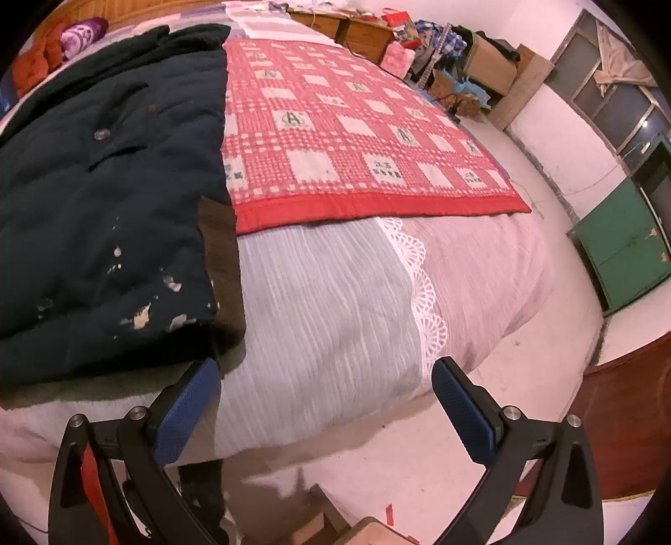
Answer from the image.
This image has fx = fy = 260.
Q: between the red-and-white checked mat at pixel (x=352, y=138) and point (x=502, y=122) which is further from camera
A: Point (x=502, y=122).
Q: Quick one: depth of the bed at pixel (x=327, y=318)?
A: 0.154 m.
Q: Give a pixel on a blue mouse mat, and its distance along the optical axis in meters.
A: Not in the image.
